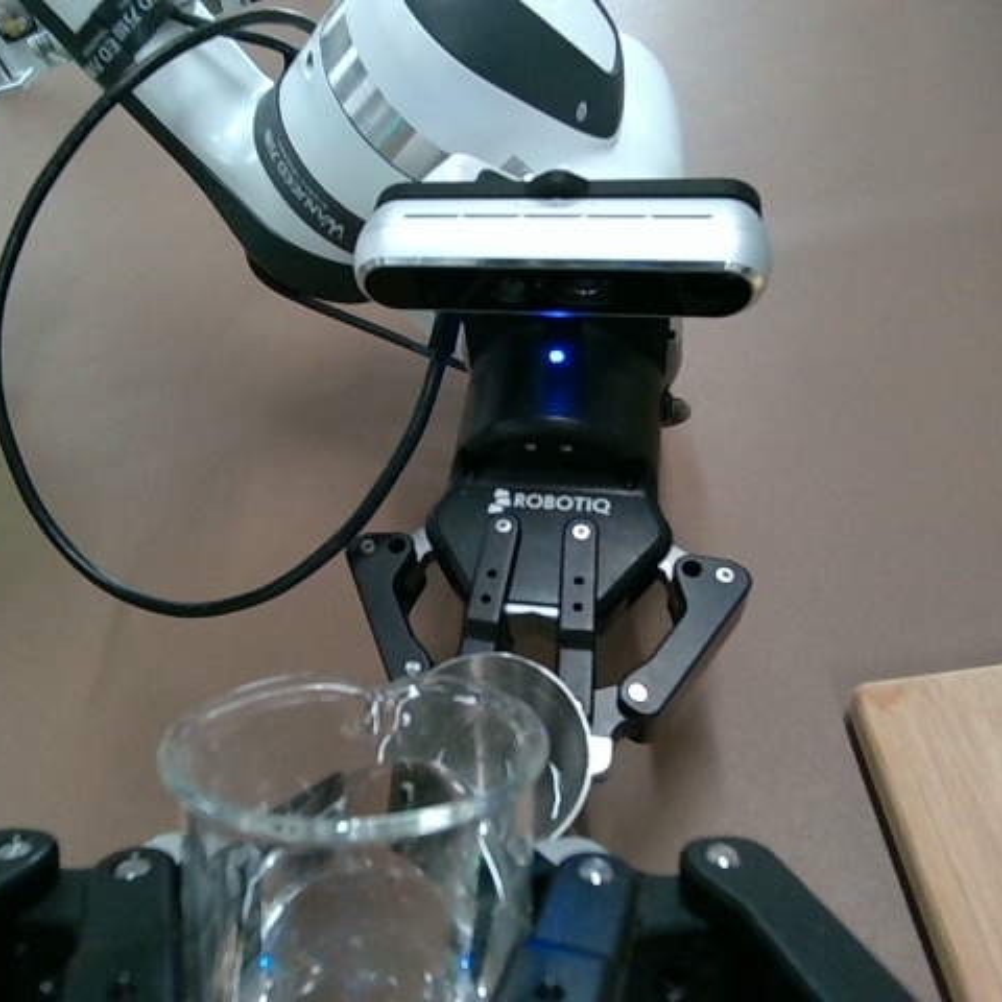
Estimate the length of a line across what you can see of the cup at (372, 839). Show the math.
Physical span ~ 4.8 cm
Edge pixels: (184, 839), (531, 839)
Apparent span = 531 - 184 = 347 px
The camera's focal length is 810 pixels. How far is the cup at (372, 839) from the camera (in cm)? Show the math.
Distance from the camera = focal length * physical span / apparent span = 810 * 4.8 / 347 = 11.2 cm
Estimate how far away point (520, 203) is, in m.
0.206
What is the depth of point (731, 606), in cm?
21.1
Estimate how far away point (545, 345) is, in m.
0.240
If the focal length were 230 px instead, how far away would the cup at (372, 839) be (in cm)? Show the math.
Distance from the camera = focal length * physical span / apparent span = 230 * 4.8 / 347 = 3.2 cm
